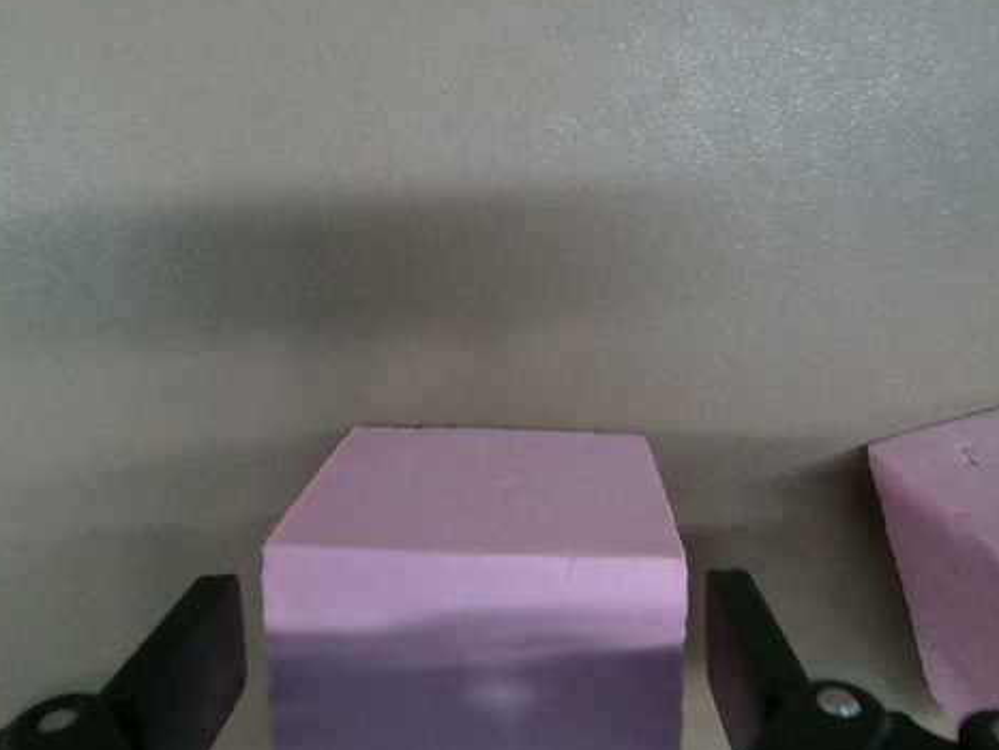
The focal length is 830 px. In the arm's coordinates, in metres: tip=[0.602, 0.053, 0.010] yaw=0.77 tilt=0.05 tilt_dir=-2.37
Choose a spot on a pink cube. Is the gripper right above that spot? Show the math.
Pink cube: pixel (474, 616)
Spot straight below the gripper: (475, 588)
Gap right in the image ~ 0.004 m
Gap up in the image ~ 0.017 m (measured in the arm's xy plane; from this camera angle, the point appears below the landing spot)
Image right, in the arm's axes = (cos(yaw), sin(yaw)) = (cos(0.77), sin(0.77)) = (0.718, 0.696)
Image up, in the arm's axes = (-sin(yaw), cos(yaw)) = (-0.696, 0.718)
Move = gap right * image right + gap up * image up = 0.004 * (0.718, 0.696) + 0.017 * (-0.696, 0.718) = (-0.009, 0.015) m
Target = tip + move = (0.602, 0.053) + (-0.009, 0.015) = (0.593, 0.068) m
Length of the move = sqrt((-0.009)**2 + 0.015**2) = 0.017 m
Lined up (within 0.02 m)? 0.017 < 0.02, so yes
